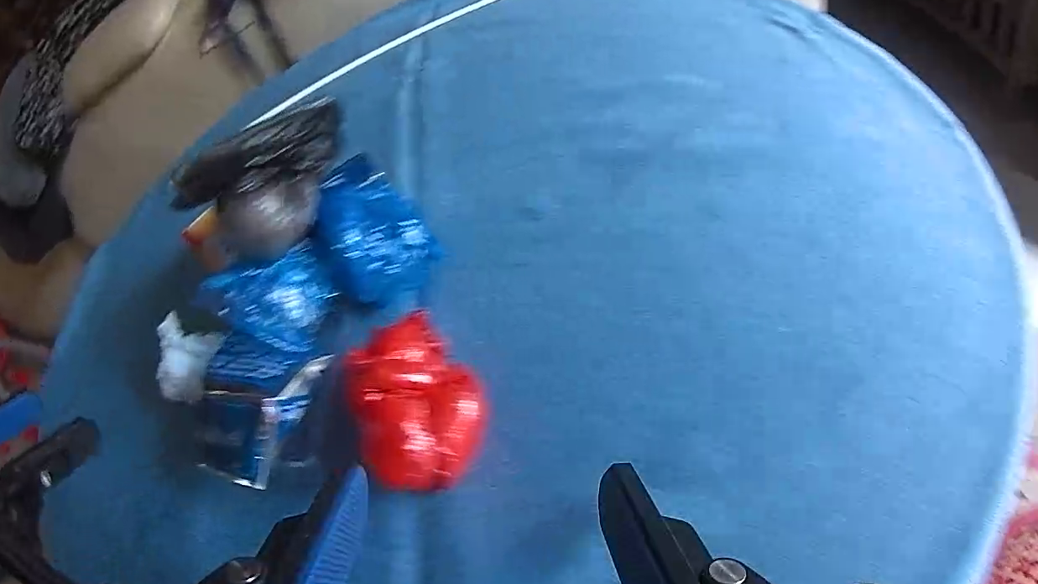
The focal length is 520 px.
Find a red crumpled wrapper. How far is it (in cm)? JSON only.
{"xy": [416, 406], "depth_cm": 20.6}
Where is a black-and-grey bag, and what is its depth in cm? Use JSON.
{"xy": [269, 171], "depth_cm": 21.9}
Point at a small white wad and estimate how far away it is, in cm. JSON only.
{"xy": [181, 356], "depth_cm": 27.0}
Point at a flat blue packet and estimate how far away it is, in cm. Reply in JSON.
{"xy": [257, 423], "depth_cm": 19.3}
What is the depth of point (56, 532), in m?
0.271
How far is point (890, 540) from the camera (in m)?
0.142
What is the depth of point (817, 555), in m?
0.153
